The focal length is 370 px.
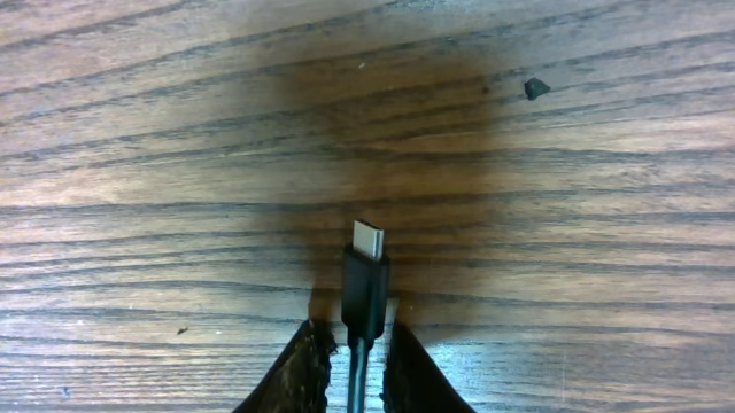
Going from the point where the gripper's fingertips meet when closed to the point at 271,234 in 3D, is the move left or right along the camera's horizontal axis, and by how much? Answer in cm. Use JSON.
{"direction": "left", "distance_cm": 2.2}

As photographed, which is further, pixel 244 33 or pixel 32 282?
pixel 32 282

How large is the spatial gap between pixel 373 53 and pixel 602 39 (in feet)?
0.146

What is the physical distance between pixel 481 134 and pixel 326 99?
34mm

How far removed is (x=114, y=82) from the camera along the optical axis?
0.082 meters

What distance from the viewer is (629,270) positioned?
0.086m

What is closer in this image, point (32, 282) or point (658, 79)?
point (658, 79)

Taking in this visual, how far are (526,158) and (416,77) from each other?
0.096ft

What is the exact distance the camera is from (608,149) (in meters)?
0.078

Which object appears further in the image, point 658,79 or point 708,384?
point 708,384

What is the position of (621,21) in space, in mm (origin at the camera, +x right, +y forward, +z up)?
(49, 70, 35)

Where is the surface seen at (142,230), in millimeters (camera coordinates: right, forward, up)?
(-56, 93, -6)

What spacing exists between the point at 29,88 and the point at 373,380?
0.359 ft

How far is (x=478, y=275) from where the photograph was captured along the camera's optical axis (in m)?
0.089

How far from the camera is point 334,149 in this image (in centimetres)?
8.3

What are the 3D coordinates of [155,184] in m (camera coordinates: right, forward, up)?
(-0.050, 0.089, 0.005)

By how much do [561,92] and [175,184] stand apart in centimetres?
8.8

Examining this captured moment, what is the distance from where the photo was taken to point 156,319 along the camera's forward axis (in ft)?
0.333

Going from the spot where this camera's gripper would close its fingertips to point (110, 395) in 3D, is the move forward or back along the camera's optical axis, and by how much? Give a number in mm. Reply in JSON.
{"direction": "forward", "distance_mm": 17}

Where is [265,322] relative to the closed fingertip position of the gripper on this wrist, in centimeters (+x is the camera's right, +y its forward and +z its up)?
(-2.6, 0.4, 0.4)

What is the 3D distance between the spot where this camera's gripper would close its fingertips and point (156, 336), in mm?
58

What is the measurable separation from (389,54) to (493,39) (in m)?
0.021

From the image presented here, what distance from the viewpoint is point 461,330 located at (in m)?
0.094

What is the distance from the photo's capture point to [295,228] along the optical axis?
0.089 m

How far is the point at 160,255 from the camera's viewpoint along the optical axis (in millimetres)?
95
